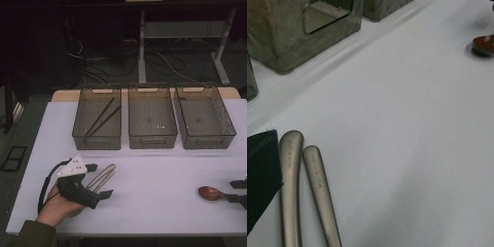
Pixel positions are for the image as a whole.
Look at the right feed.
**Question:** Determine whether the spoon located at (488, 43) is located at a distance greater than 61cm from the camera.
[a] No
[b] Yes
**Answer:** [a] No

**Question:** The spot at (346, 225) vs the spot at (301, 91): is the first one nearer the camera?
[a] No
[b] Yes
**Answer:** [b] Yes

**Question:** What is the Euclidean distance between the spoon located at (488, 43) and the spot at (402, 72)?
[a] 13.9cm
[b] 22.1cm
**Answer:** [a] 13.9cm

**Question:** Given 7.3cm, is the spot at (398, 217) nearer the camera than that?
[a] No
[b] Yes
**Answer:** [a] No

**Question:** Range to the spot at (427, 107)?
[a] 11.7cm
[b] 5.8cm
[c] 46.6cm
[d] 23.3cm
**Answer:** [d] 23.3cm

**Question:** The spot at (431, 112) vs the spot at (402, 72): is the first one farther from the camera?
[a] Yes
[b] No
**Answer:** [b] No

